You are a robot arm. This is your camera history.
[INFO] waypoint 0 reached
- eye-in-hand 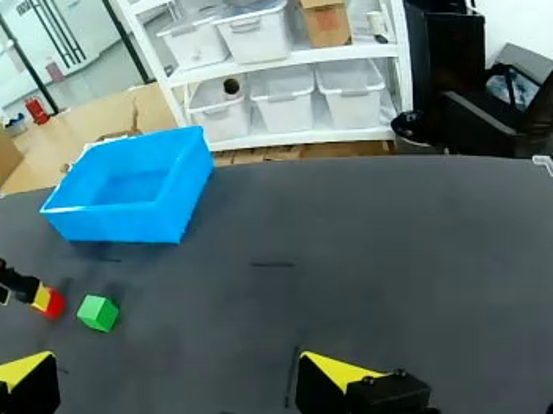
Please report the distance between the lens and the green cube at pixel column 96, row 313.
302 millimetres.
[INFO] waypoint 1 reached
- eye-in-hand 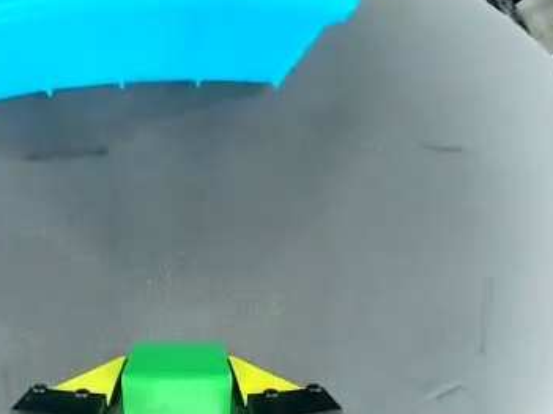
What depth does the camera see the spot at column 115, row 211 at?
126 millimetres.
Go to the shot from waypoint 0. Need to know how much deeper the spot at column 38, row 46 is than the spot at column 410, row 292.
2623 millimetres.
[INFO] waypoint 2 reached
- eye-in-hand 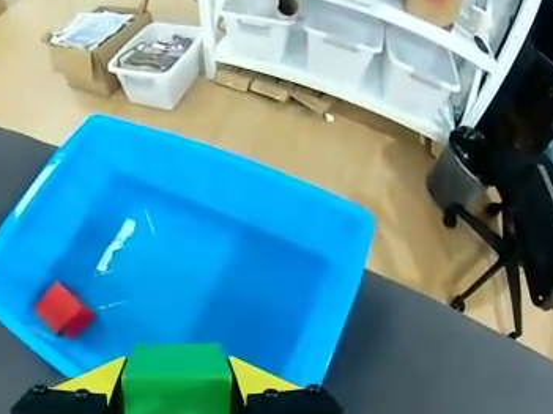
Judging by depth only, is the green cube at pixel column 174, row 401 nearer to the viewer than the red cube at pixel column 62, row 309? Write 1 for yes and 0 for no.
1
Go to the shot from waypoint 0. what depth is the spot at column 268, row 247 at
365 millimetres.
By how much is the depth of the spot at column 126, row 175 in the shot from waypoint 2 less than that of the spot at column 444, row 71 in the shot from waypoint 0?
1018 millimetres.
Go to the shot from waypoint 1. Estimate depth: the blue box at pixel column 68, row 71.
108 millimetres.
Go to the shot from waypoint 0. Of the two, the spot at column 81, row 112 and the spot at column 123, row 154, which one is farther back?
The spot at column 81, row 112.
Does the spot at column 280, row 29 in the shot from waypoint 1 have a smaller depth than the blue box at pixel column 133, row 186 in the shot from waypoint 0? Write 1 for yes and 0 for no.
1
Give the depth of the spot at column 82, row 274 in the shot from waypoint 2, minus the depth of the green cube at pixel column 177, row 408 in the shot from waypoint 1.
147 millimetres.
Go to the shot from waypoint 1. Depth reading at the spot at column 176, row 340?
129 millimetres.
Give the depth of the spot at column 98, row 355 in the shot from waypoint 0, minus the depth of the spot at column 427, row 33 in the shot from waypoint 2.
-609 millimetres.
